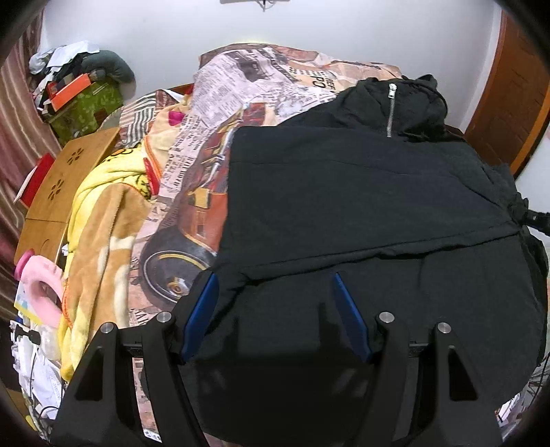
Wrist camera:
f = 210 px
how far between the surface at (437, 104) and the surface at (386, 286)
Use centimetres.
Looks like 32.5 cm.
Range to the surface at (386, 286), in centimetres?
Somewhere near 15.8 cm.
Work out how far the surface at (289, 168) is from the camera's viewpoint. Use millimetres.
The depth is 263 mm.
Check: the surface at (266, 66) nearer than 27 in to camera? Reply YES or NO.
YES
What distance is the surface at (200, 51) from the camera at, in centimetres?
96.7 cm, roughly.
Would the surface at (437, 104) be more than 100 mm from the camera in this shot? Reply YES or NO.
YES
